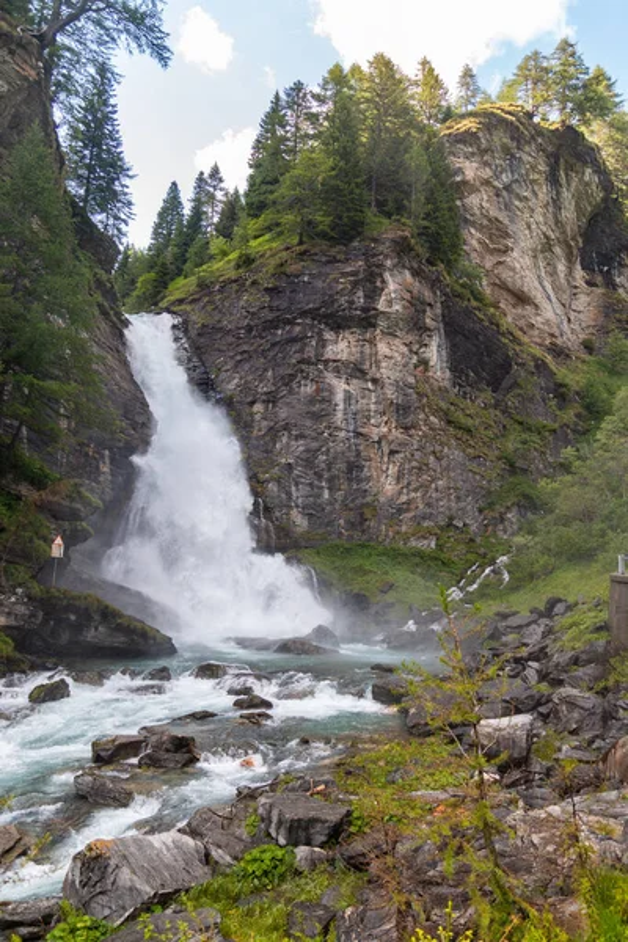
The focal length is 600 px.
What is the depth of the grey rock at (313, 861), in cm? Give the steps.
Edge pixels: (294, 858), (328, 858)
True size ≈ 33.3 cm
Apparent size = 328 - 294 = 34 px
Distance = focal length · true size / apparent size = 600 · 33.3 / 34 = 587.6 cm
